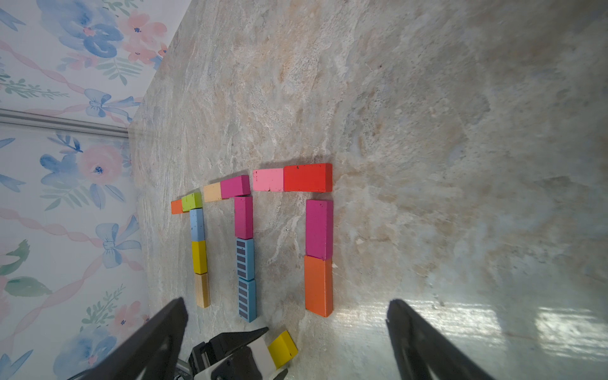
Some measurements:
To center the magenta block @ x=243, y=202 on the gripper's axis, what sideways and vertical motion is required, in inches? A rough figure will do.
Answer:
Move the gripper 3 inches left and 3 inches down.
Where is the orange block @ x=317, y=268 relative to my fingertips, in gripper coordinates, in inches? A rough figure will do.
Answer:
Using the gripper's own axes, the move from the fingertips to the orange block @ x=317, y=268 is 1 inch right, 4 inches down and 5 inches forward.
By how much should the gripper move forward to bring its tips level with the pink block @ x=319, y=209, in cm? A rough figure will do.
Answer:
Looks like 14 centimeters.
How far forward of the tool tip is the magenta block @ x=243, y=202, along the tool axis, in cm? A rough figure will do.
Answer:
22 centimeters along the approach axis.
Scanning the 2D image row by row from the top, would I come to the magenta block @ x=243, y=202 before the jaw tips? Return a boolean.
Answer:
True.
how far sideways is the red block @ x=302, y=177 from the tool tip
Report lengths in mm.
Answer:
For the red block @ x=302, y=177: 12 millimeters right.
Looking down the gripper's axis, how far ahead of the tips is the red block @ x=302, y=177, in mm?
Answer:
About 171 millimeters along the axis.
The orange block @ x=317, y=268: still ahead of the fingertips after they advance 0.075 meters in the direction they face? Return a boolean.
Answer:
true
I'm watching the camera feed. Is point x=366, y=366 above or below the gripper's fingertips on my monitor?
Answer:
In the photo, point x=366, y=366 is below the gripper's fingertips.
